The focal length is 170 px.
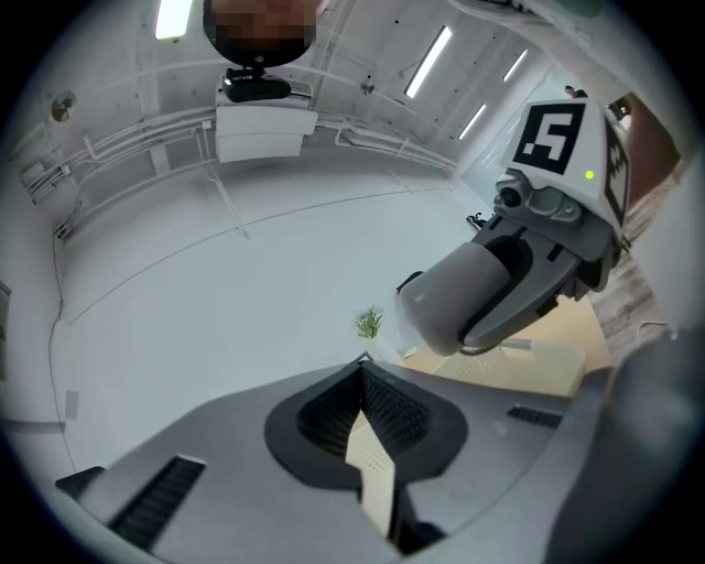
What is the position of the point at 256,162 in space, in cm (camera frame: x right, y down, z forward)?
(-114.2, -140.7, 154.0)

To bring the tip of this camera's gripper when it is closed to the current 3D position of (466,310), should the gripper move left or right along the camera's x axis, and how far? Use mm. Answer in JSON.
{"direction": "right", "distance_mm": 83}

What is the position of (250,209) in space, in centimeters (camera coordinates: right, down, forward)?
(-87.4, -61.5, 121.9)

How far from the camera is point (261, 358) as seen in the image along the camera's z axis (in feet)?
2.598

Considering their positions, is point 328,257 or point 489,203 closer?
point 328,257

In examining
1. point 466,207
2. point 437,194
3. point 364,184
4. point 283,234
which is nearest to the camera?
point 283,234

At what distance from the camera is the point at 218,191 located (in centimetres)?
117.5

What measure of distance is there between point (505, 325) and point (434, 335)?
5.5 cm

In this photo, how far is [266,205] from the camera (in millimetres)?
1301

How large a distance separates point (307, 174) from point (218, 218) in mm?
1162

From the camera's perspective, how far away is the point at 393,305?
1311 millimetres

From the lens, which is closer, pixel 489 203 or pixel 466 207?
pixel 466 207

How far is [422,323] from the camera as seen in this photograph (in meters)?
0.133

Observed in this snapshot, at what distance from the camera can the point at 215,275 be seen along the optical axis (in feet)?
2.896

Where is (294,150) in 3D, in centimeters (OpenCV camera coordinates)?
(-64.3, -144.5, 148.6)

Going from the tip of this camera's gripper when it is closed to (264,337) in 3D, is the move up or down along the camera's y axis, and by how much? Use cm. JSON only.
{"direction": "down", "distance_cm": 26.3}

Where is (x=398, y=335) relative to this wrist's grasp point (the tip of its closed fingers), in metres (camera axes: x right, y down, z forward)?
(0.330, 0.351, 1.086)

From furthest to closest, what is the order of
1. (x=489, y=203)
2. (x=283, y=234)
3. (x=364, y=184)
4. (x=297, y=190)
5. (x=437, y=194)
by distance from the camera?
(x=489, y=203)
(x=437, y=194)
(x=364, y=184)
(x=297, y=190)
(x=283, y=234)

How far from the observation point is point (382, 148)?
2.106 meters

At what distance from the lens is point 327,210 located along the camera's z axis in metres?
1.550

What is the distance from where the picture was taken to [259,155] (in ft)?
4.240

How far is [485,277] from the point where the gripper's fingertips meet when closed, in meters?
0.120

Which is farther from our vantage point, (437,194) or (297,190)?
(437,194)

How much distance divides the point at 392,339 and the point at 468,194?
577.2 cm

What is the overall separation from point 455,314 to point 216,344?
1067mm

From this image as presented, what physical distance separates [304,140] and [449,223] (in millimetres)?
2615

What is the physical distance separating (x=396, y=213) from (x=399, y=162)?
2.281 m
